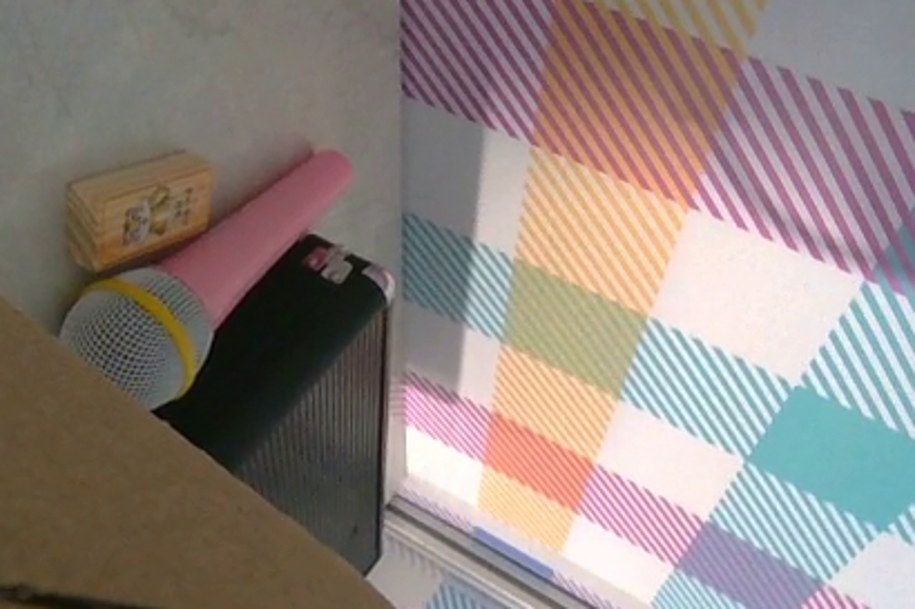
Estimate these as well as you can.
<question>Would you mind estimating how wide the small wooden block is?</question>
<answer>3.2 centimetres</answer>
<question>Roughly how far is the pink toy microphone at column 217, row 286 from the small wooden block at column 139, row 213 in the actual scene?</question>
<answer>4.4 centimetres</answer>
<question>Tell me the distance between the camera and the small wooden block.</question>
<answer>31.5 centimetres</answer>
